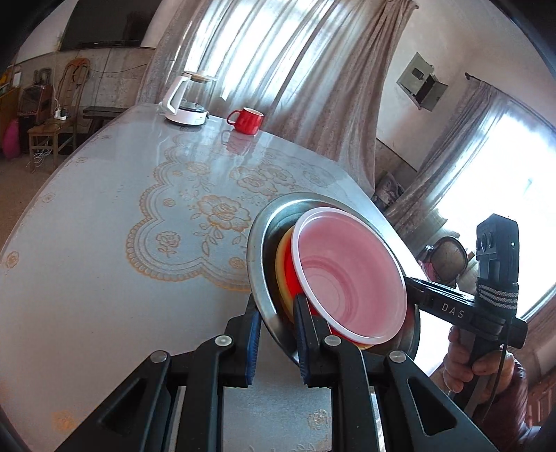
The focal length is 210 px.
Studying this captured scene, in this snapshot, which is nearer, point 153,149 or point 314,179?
point 153,149

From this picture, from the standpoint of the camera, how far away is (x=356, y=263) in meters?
0.194

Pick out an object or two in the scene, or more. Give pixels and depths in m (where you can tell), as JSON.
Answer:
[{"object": "metal basin", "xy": [256, 243], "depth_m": 0.138}, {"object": "red bowl", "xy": [290, 274], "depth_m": 0.126}, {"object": "pink-white bowl", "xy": [347, 274], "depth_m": 0.194}, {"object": "yellow bowl", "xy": [279, 257]}]

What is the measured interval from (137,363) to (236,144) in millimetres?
594

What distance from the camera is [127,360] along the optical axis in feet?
0.440

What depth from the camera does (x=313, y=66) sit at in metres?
1.343

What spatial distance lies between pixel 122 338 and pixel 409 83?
9.709 ft

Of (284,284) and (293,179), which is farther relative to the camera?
(293,179)

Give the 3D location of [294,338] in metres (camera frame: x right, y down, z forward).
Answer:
(0.011, 0.052, 0.109)

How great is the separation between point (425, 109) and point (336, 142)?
1625mm

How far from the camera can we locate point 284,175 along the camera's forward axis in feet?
1.831

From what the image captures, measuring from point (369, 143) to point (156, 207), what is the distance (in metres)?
2.111

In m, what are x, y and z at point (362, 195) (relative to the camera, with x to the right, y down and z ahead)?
(0.346, -0.188, 0.790)

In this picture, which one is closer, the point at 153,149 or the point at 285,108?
the point at 153,149

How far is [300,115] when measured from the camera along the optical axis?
1.632 metres

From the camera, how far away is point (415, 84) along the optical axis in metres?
1.575

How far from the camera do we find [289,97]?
1.554 metres

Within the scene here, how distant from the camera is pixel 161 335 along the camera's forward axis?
168 mm
